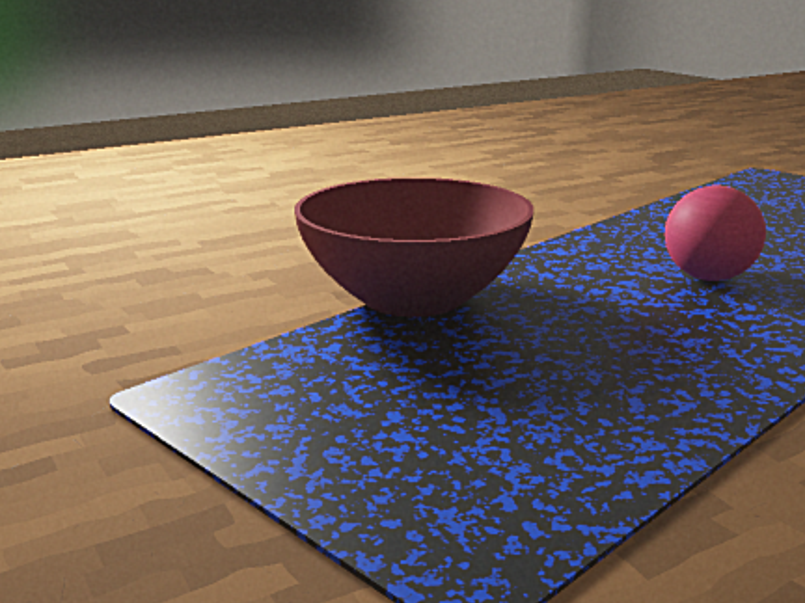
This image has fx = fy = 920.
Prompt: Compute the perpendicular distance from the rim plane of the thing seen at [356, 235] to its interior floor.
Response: roughly 1.9 inches

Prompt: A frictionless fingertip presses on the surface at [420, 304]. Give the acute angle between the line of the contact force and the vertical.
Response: roughly 44 deg

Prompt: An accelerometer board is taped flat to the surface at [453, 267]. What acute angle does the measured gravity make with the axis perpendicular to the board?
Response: roughly 67 deg

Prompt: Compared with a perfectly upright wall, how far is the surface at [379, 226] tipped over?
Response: roughly 34 deg

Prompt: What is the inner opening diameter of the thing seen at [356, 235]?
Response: roughly 5.0 inches

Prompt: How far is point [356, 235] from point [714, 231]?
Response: roughly 8.2 inches

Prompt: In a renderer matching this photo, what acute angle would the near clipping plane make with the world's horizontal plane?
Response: roughly 69 deg

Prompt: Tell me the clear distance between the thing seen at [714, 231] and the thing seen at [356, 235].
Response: roughly 3.6 inches

